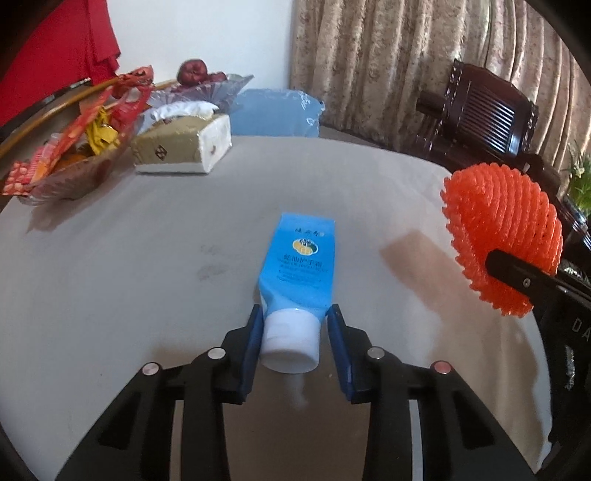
Input: depth check: the spot at pixel (240, 376) vs the spot at pixel (143, 355), which is farther
Tell me briefly.
Output: Looks like the spot at pixel (143, 355).
Input: For this image, determine the depth of the spot at pixel (400, 146). Tell me briefly.
Output: The depth is 61.9 in.
Input: What's the distance to the spot at pixel (353, 94) from the camera position? Tell me briefly.
Output: Estimated at 61.1 in.
Input: How far apart are the spot at pixel (123, 275) and the spot at pixel (400, 146) in real space, point to point? Tell me briefly.
Output: Around 76.8 in.
Input: What's the camera's distance to the spot at pixel (123, 275)? Tell me briefly.
Output: Looks like 5.6 in.
Input: distance from camera to the spot at pixel (358, 126)? Tell me briefly.
Output: About 67.2 in from the camera.
